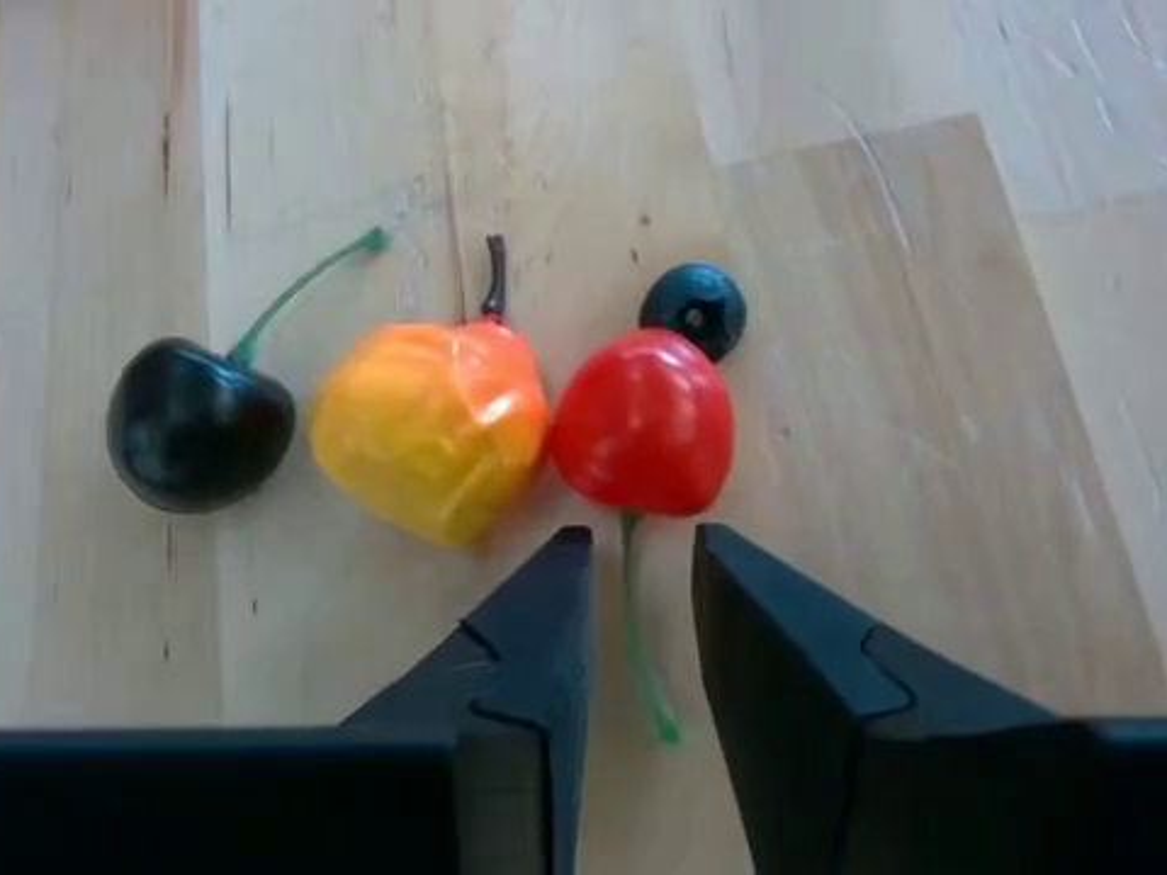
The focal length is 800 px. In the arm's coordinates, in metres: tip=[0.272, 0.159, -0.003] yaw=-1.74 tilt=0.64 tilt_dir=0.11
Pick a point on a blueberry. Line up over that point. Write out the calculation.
Blueberry: at (696, 307)
Going straight down, the gripper lands at: (663, 576)
Gap right in the picture ≈ 0.007 m
Gap up in the picture ≈ 0.038 m
Picture right, in the arm's axes = (cos(yaw), sin(yaw)) = (cos(-1.74), sin(-1.74)) = (-0.168, -0.986)
Picture up, in the arm's axes = (-sin(yaw), cos(yaw)) = (0.986, -0.168)
Move = gap right × picture right + gap up × picture up = 0.007 × (-0.168, -0.986) + 0.038 × (0.986, -0.168) = (0.036, -0.013) m
Goal = tip + move = (0.272, 0.159) + (0.036, -0.013) = (0.308, 0.146) m
Distance to move = √(0.036² + (-0.013)²) = 0.038 m
Already lined up (within 0.02 m)? 0.038 ≥ 0.02, so no
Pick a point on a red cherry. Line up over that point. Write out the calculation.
Red cherry: at (645, 419)
Going straight down, the gripper lands at: (663, 576)
Gap right in the picture ≈ 0.001 m
Gap up in the picture ≈ 0.017 m
Picture right, in the arm's axes = (cos(yaw), sin(yaw)) = (cos(-1.74), sin(-1.74)) = (-0.168, -0.986)
Picture up, in the arm's axes = (-sin(yaw), cos(yaw)) = (0.986, -0.168)
Move = gap right × picture right + gap up × picture up = 0.001 × (-0.168, -0.986) + 0.017 × (0.986, -0.168) = (0.017, -0.004) m
Goal = tip + move = (0.272, 0.159) + (0.017, -0.004) = (0.289, 0.155) m
Distance to move = √(0.017² + (-0.004)²) = 0.017 m
Already lined up (within 0.02 m)? 0.017 < 0.02, so yes
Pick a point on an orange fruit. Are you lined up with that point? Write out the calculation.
Orange fruit: at (433, 431)
Going straight down, the gripper lands at: (663, 576)
Gap right in the picture ≈ -0.024 m
Gap up in the picture ≈ 0.015 m
Picture right, in the arm's axes = (cos(yaw), sin(yaw)) = (cos(-1.74), sin(-1.74)) = (-0.168, -0.986)
Picture up, in the arm's axes = (-sin(yaw), cos(yaw)) = (0.986, -0.168)
Move = gap right × picture right + gap up × picture up = -0.024 × (-0.168, -0.986) + 0.015 × (0.986, -0.168) = (0.019, 0.021) m
Goal = tip + move = (0.272, 0.159) + (0.019, 0.021) = (0.291, 0.180) m
Distance to move = √(0.019² + 0.021²) = 0.028 m
Lined up (within 0.02 m)? 0.028 ≥ 0.02, so no
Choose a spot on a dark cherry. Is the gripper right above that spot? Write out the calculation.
Dark cherry: at (195, 426)
Going straight down, the gripper lands at: (663, 576)
Gap right in the picture ≈ -0.063 m
Gap up in the picture ≈ 0.020 m
Picture right, in the arm's axes = (cos(yaw), sin(yaw)) = (cos(-1.74), sin(-1.74)) = (-0.168, -0.986)
Picture up, in the arm's axes = (-sin(yaw), cos(yaw)) = (0.986, -0.168)
Move = gap right × picture right + gap up × picture up = -0.063 × (-0.168, -0.986) + 0.020 × (0.986, -0.168) = (0.030, 0.059) m
Goal = tip + move = (0.272, 0.159) + (0.030, 0.059) = (0.302, 0.218) m
Distance to move = √(0.030² + 0.059²) = 0.066 m
Lined up (within 0.02 m)? 0.066 ≥ 0.02, so no
